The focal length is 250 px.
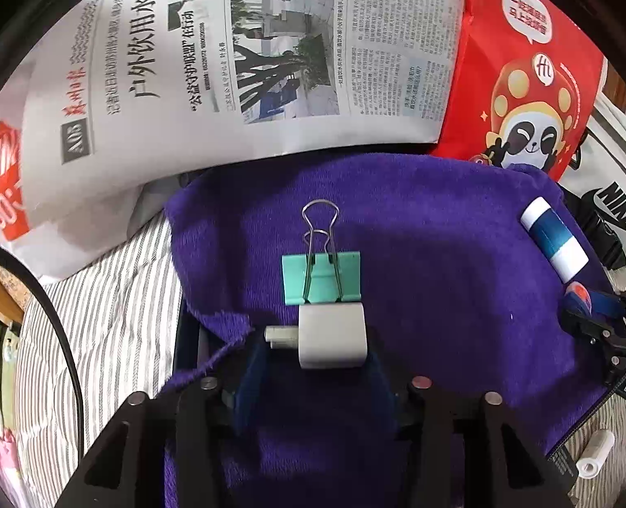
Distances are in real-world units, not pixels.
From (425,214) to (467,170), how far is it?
6.0 cm

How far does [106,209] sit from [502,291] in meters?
0.29

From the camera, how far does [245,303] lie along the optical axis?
5.11 inches

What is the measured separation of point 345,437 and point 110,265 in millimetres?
210

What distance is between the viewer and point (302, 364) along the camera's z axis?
98mm

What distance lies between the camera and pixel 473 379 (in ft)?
0.34

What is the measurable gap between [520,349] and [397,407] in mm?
117

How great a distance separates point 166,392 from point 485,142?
0.898ft

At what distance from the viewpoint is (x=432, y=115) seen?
0.16 meters

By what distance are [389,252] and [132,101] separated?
16.7cm

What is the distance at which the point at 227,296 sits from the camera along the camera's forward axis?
0.12 metres

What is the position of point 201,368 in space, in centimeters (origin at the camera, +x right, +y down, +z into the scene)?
(-4.5, 4.5, 8.6)

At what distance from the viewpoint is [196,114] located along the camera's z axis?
0.10 meters

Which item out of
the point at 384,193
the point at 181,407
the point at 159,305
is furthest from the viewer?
the point at 384,193

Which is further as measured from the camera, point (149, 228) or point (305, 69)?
point (149, 228)

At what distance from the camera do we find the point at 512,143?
0.17 metres

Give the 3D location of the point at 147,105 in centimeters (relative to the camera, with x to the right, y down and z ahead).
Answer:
(-7.6, -7.0, 8.2)

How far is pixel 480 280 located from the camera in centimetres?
14.3

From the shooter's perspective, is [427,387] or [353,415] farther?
[353,415]

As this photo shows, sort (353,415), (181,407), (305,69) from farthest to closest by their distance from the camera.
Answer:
(305,69)
(353,415)
(181,407)

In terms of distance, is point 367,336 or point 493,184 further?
point 493,184

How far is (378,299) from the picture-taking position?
13.5 centimetres

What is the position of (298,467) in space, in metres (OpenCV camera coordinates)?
(-0.007, 0.096, 0.083)
